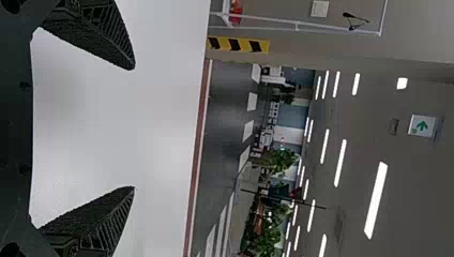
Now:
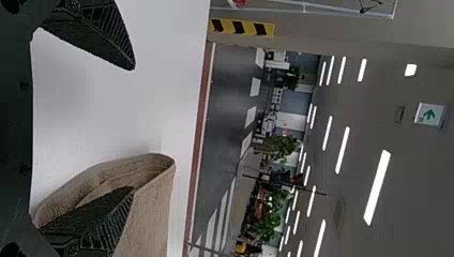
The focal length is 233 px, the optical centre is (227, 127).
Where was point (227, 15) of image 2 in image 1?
[223, 33]
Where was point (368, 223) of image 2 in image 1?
[369, 236]
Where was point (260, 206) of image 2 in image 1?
[260, 221]
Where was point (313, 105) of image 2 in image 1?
[309, 118]
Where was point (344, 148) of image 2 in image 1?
[341, 161]
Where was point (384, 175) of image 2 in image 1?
[383, 187]
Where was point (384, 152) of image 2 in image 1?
[381, 164]
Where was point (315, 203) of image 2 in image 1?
[315, 218]
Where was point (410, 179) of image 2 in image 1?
[408, 190]
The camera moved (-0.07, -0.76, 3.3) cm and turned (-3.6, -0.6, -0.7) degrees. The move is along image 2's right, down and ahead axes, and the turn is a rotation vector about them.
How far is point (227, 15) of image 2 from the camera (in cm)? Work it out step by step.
Same point in image 1: (223, 33)
Lens distortion: small
With the camera's turn undone = (223, 33) rotated by (3.6, 0.6, 0.7) degrees = (227, 15)
Parallax in x = 227 − 227 = 0 px, too small to triangulate
Depth by eye ≈ 195.2 cm
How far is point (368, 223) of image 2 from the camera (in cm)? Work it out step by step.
Same point in image 1: (369, 236)
Lens distortion: small
With the camera's turn undone = (369, 236) rotated by (3.6, 0.6, 0.7) degrees = (367, 221)
Parallax in y = 221 − 223 = -2 px, too small to triangulate
Depth by eye ≈ 369.6 cm
